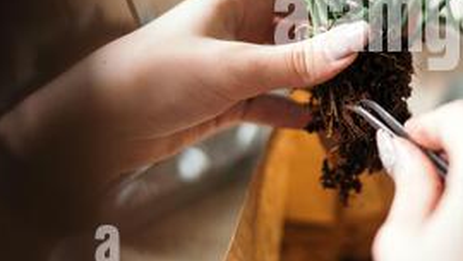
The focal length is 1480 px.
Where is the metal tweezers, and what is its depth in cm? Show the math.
Pixel: (395, 129)
Endpoints: (359, 102), (446, 169)
Apparent size = sqrt((446 - 359)^2 + (169 - 102)^2) = 110 px
Physical size: about 5.2 cm
Depth = focal length * physical size / apparent size = 1480 * 5.2 / 110 = 70.0 cm
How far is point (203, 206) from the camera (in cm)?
81.3
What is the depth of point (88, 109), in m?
0.69
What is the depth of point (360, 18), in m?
0.70
